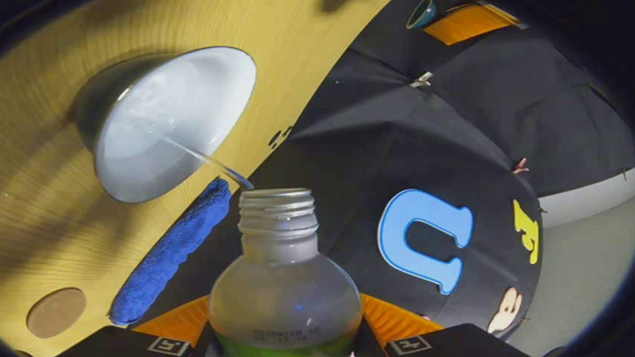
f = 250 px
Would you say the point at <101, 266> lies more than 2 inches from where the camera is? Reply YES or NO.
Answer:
YES
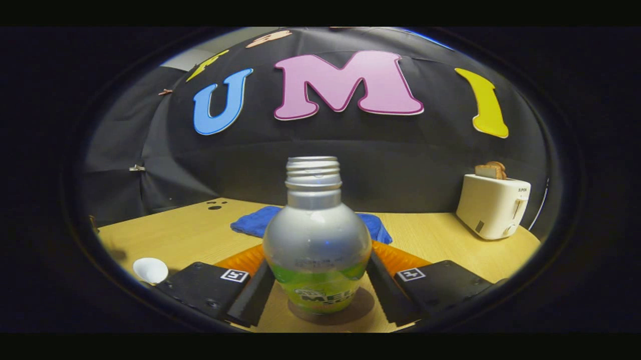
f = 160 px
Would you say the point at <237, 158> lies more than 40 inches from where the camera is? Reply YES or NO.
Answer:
NO
